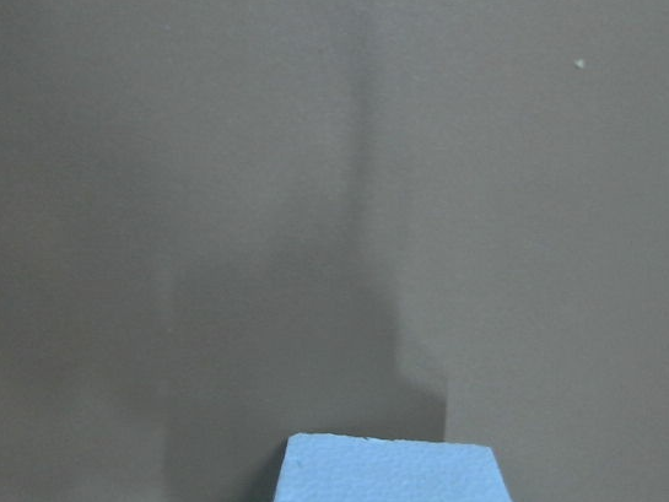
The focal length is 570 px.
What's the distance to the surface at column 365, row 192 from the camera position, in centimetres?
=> It's about 17.1 cm away.
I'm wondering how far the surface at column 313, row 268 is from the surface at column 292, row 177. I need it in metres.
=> They're about 0.027 m apart.
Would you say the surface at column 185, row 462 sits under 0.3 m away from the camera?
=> yes
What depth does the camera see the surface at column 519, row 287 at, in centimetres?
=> The surface at column 519, row 287 sits about 18.7 cm away.
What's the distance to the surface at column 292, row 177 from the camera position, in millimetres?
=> Estimated at 165 mm.
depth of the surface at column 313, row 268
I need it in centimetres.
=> The depth is 16.9 cm.
